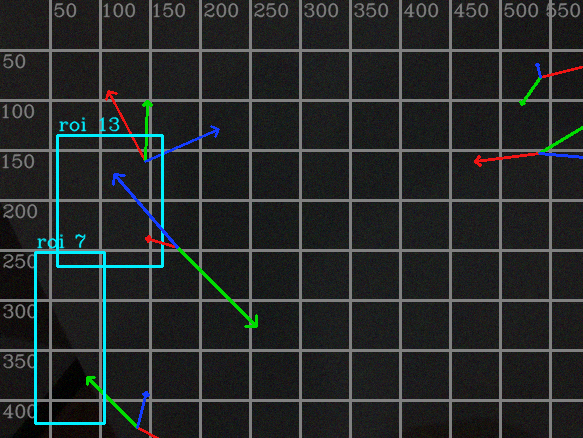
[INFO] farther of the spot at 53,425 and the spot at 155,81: The spot at 53,425
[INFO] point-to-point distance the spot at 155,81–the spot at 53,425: 131.5 centimetres
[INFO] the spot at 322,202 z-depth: 30.0 centimetres
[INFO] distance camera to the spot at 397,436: 24.7 centimetres
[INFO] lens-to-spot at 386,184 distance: 28.5 centimetres
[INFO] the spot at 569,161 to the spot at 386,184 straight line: 7.5 centimetres
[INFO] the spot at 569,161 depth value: 24.6 centimetres
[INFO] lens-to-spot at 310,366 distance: 27.9 centimetres
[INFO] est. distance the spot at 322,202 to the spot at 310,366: 7.4 centimetres
